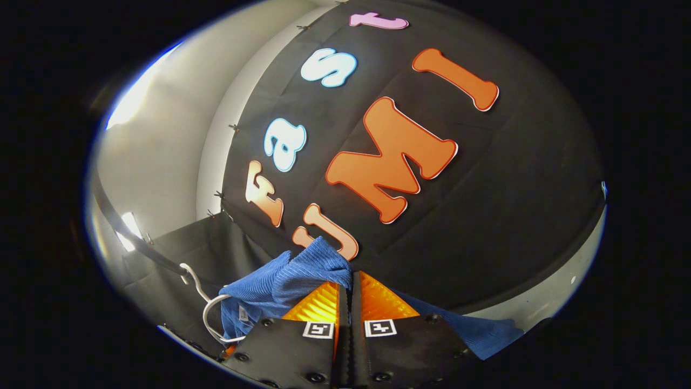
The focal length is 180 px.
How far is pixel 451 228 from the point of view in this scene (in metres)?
0.521

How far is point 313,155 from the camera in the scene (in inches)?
25.04

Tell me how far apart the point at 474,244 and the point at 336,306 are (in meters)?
0.655

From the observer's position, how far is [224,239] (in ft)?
3.036

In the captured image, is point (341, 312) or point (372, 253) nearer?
point (341, 312)

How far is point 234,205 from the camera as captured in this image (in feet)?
3.449

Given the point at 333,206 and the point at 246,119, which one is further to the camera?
the point at 246,119

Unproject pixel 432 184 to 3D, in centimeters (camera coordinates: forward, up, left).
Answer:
(49.8, 5.1, -27.4)

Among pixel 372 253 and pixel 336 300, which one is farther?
pixel 372 253

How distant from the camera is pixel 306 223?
771 millimetres

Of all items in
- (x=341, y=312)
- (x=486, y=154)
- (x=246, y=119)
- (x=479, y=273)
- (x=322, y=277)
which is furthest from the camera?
(x=246, y=119)

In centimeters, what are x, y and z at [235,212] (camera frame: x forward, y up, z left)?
(107.7, -11.4, 82.6)

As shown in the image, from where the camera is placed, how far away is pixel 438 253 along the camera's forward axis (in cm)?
57.6

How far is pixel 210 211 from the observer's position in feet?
3.471

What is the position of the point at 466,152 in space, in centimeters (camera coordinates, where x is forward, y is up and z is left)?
(41.8, 16.0, -36.8)

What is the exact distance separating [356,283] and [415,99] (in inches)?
22.14

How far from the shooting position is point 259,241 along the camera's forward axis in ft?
3.419

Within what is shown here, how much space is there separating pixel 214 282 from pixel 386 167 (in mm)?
1066

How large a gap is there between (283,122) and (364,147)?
406 mm

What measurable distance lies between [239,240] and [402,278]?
3.493 feet

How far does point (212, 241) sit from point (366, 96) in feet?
4.067

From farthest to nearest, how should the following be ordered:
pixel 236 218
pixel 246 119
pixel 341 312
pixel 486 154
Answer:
pixel 236 218, pixel 246 119, pixel 486 154, pixel 341 312

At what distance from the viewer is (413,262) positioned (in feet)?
2.072
